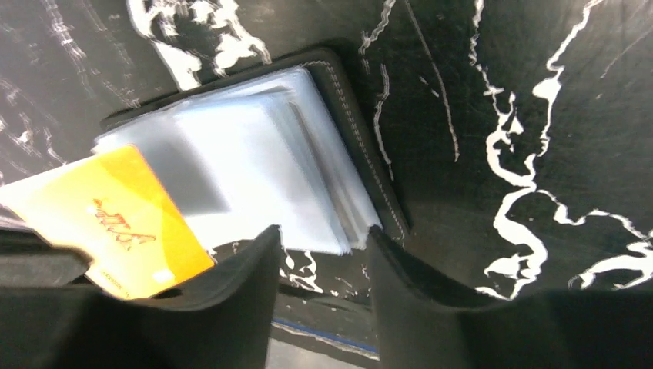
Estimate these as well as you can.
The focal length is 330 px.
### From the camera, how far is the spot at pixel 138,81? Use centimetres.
16.4 centimetres, roughly.

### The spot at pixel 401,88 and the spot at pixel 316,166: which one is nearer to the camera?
The spot at pixel 401,88, I think.

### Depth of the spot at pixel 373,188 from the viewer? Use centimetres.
14.9 centimetres, roughly.

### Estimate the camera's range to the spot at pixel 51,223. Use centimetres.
Estimated at 14.2 centimetres.

